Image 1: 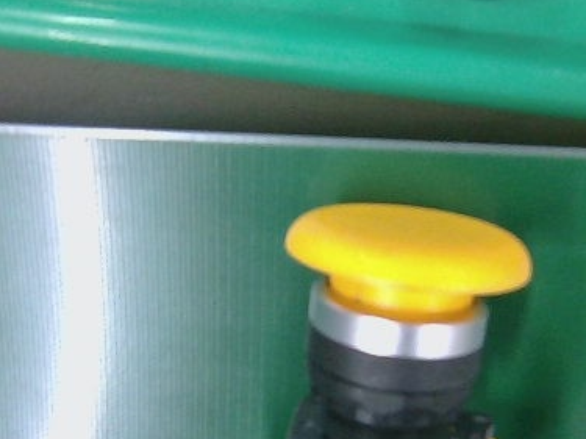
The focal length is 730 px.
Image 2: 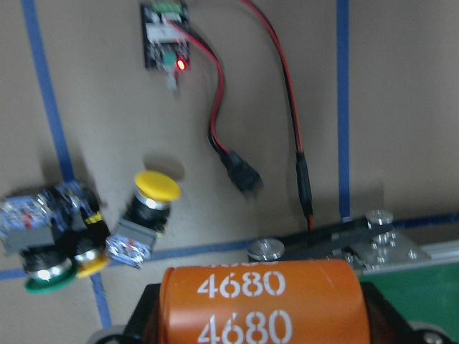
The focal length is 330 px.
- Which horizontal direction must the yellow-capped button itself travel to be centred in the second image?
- right
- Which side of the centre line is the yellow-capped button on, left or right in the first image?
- right
